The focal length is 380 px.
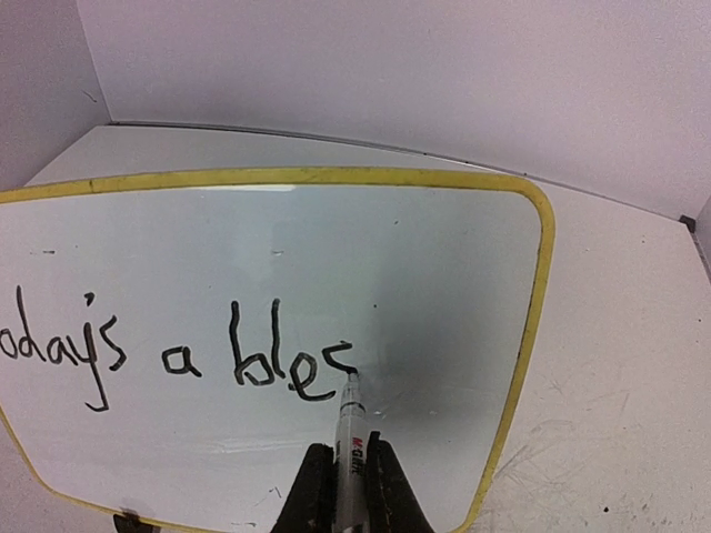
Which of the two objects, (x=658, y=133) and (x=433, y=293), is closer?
(x=433, y=293)

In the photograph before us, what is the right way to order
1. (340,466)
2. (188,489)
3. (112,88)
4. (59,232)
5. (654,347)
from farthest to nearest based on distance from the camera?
(112,88) → (654,347) → (188,489) → (59,232) → (340,466)

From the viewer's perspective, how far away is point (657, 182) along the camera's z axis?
1.423 ft

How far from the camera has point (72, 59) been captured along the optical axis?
0.57m

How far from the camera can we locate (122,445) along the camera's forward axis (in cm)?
16.3

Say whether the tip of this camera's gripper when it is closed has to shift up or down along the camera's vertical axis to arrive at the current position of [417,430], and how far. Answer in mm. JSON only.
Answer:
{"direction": "down", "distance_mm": 21}

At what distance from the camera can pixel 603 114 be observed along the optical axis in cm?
40.8

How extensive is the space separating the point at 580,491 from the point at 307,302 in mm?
258

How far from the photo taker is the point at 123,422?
157 mm

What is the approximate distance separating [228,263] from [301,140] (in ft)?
1.51

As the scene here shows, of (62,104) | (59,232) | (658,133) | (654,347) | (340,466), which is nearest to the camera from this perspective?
(340,466)

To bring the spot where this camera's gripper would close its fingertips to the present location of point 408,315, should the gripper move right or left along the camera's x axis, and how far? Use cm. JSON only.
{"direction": "right", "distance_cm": 2.0}

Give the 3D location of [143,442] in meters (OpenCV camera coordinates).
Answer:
(-0.103, 0.089, 0.161)

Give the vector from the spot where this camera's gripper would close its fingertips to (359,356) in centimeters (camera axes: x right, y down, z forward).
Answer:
(0.2, -1.7, 5.0)

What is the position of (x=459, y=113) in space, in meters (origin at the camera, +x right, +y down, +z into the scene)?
(0.158, -0.216, 0.495)

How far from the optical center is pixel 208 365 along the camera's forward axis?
14.5cm

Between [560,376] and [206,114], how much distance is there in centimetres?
68.6

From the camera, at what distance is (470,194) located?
125 mm

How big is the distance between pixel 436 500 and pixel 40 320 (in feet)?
0.71

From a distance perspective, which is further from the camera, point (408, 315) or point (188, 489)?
point (188, 489)

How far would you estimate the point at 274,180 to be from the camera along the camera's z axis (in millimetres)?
122

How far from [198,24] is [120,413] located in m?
0.60

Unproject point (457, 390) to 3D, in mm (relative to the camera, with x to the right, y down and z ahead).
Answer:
(46, 51, 150)

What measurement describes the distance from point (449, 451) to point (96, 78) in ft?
3.05

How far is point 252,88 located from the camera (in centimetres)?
57.1

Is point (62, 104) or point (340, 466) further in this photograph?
point (62, 104)

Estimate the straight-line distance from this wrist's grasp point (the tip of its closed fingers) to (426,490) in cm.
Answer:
10.6
